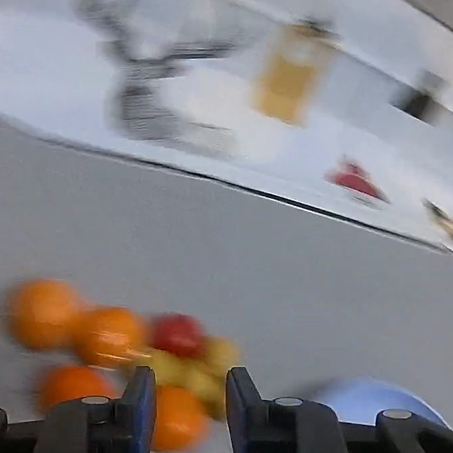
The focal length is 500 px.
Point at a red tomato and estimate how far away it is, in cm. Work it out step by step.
Position in the image: (178, 335)
Endpoints: (153, 326), (203, 343)
Size in pixels = sqrt((203 - 153)^2 + (343 - 326)^2) = 53 px
True size: about 3.3 cm
Distance = focal length * true size / size in pixels = 500 * 3.3 / 53 = 31.1 cm
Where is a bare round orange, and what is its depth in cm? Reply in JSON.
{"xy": [182, 423], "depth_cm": 26.3}
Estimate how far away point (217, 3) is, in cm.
44.9
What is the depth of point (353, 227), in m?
0.474
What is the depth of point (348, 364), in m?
0.372
